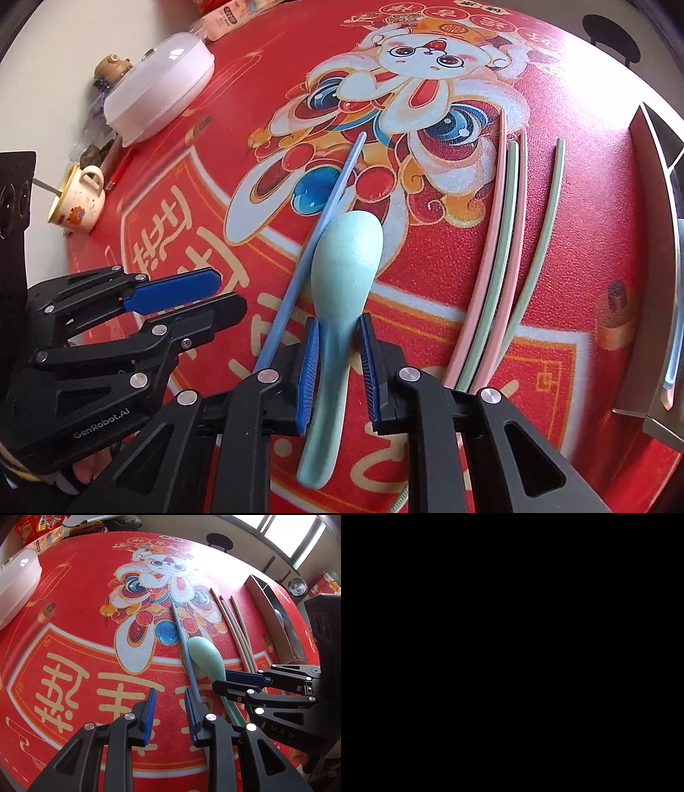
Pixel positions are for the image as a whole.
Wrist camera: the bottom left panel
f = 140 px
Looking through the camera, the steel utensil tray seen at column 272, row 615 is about 0.233 metres away.
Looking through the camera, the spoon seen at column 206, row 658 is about 0.150 metres away.
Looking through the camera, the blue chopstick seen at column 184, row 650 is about 0.167 metres away.
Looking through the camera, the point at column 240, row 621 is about 0.225 metres away.
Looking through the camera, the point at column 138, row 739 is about 0.065 metres away.
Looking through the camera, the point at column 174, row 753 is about 0.113 metres away.
